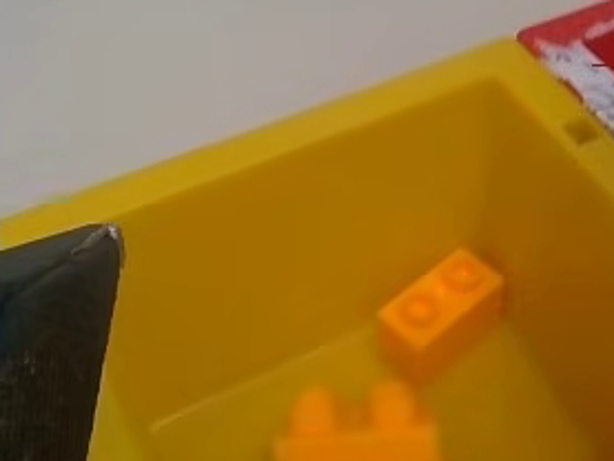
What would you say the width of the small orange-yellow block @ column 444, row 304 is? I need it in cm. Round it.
2cm
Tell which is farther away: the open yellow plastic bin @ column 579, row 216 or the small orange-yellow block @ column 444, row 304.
the small orange-yellow block
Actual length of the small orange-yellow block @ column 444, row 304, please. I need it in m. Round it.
0.03m
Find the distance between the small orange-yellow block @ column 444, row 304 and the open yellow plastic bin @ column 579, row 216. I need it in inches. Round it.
2in
